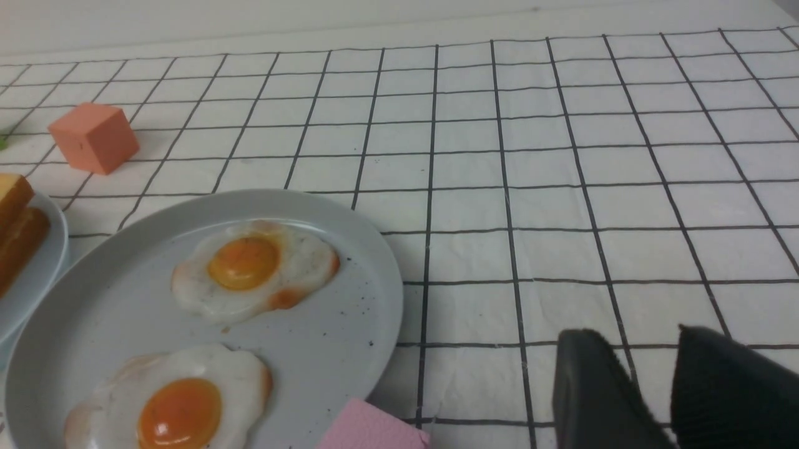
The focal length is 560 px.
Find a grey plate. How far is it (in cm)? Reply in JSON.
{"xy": [107, 318], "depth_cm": 29.8}
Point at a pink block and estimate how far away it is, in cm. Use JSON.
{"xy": [364, 429], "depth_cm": 20.9}
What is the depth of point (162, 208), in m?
0.33
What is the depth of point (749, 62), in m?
0.44
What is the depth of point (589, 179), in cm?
35.4
